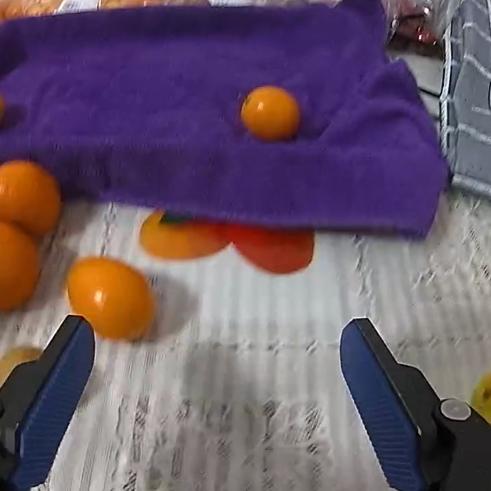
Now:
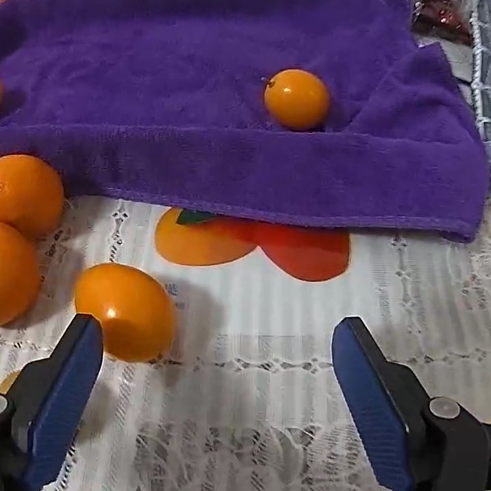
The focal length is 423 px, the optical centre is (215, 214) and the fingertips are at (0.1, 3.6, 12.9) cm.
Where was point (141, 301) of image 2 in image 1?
[126, 292]
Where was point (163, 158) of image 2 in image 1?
[149, 167]
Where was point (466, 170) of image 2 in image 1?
[422, 175]
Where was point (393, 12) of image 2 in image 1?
[369, 32]
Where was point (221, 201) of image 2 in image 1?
[200, 205]
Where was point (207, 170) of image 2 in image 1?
[188, 177]
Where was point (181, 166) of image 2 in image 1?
[165, 174]
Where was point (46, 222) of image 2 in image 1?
[45, 222]
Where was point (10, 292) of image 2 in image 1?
[11, 283]
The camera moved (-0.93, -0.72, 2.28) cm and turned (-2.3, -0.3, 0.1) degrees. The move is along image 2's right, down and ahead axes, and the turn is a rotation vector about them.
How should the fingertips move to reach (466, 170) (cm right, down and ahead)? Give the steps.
Match in image 1: (422, 175)
Lens distortion: too large to triangulate
Estimated depth ≈ 15.0 cm
Right of the camera ≈ 10.2 cm
Down from the camera ≈ -1.8 cm
Offset = (right, down, depth) − fingertips = (10.2, -1.8, 15.0) − (0.1, 3.6, 12.9) = (10.1, -5.4, 2.1) cm
Between the fingers? no
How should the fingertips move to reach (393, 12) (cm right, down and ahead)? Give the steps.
Match in image 1: (369, 32)
Lens distortion: too large to triangulate
Estimated depth ≈ 26.6 cm
Right of the camera ≈ 13.1 cm
Down from the camera ≈ -14.9 cm
Offset = (right, down, depth) − fingertips = (13.1, -14.9, 26.6) − (0.1, 3.6, 12.9) = (13.0, -18.5, 13.7) cm
Between the fingers? no
